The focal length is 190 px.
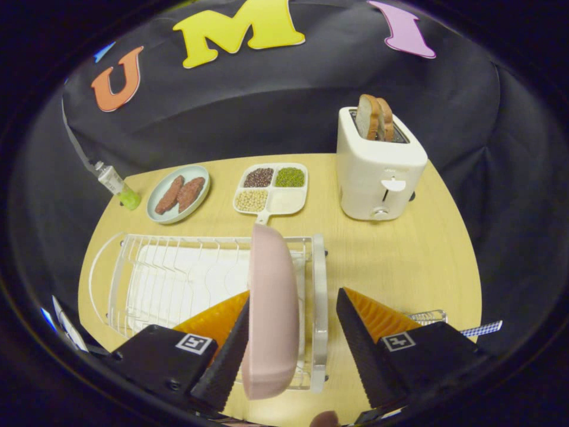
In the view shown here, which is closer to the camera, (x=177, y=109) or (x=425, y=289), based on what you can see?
(x=425, y=289)

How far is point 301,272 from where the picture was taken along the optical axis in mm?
310

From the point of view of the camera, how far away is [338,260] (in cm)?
32.7

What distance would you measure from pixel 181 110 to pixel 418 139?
0.803 meters

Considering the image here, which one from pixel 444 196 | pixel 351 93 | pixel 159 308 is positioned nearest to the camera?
pixel 159 308

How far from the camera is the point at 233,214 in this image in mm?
433

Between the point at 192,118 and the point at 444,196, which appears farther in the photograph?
the point at 192,118

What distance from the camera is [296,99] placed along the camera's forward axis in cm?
44.0

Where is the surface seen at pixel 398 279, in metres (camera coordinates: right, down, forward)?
(0.202, 0.135, 0.279)

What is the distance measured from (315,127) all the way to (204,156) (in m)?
0.405

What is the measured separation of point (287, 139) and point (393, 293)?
21.81 inches

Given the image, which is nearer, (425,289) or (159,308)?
(425,289)

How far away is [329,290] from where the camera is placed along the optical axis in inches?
11.64

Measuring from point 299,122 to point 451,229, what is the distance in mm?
527

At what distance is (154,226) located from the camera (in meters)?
0.462

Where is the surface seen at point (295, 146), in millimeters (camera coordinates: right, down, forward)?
(33, -251, 585)

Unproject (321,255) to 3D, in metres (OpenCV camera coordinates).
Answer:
(0.044, 0.058, 0.219)

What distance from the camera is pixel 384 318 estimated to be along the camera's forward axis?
87 mm

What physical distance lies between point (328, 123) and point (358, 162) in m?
0.335

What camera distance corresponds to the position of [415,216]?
34.5cm

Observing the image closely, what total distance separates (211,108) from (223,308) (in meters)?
0.589

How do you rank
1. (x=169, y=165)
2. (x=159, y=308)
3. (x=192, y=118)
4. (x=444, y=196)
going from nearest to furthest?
(x=159, y=308)
(x=444, y=196)
(x=192, y=118)
(x=169, y=165)

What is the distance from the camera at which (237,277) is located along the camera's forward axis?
0.325m
